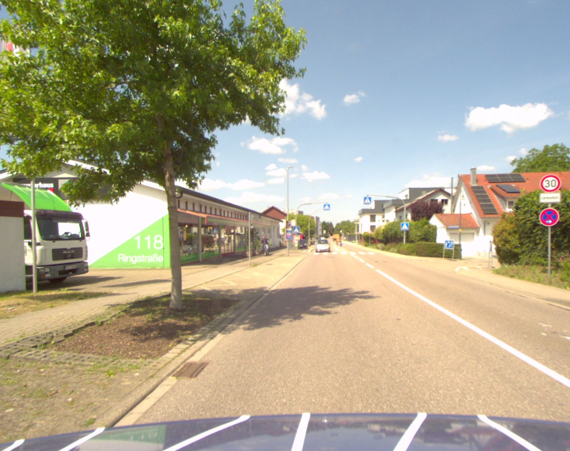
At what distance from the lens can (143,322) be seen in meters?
6.52

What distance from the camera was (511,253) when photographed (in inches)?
600

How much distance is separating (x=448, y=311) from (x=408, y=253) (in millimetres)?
25157

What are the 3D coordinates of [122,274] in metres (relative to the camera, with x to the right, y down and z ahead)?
(-7.61, 2.36, 16.65)

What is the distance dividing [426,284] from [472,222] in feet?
76.5

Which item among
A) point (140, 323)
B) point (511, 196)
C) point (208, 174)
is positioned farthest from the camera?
point (511, 196)

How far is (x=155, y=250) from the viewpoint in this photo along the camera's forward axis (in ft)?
62.1

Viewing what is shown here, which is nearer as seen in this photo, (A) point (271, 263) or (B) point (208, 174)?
(B) point (208, 174)

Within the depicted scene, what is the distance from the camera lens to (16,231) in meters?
9.76

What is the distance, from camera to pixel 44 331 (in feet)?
19.6

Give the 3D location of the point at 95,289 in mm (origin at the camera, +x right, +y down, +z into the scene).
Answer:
(-6196, 2143, 11641)

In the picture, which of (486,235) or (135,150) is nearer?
(135,150)

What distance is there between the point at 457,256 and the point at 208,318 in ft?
81.1

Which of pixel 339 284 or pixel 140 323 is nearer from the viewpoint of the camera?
pixel 140 323

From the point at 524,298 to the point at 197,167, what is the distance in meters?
9.47

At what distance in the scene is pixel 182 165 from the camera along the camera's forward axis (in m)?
6.93

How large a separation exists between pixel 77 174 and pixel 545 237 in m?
15.7

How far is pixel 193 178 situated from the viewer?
7.38 m

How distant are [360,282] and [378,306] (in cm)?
454

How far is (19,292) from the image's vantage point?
383 inches

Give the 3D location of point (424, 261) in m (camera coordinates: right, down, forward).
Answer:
(10.43, 2.68, 24.67)

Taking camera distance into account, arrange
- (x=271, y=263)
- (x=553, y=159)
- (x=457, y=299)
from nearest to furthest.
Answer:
(x=457, y=299), (x=271, y=263), (x=553, y=159)

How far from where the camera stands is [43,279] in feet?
36.2
